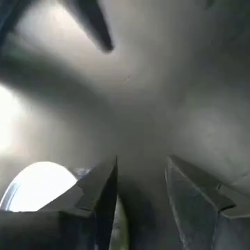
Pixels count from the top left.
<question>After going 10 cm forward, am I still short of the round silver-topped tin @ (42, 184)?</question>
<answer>Nope.</answer>
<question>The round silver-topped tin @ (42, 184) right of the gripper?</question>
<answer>Nope.</answer>
